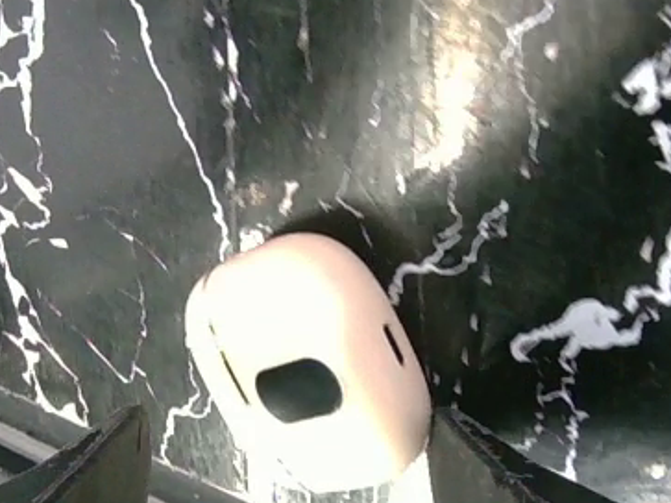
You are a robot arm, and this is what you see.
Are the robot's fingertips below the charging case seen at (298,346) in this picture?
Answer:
Yes.
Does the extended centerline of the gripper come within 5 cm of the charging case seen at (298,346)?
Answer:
Yes.
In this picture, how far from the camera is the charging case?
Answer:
13.3 cm.
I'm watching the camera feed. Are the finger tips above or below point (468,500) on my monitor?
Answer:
Above.
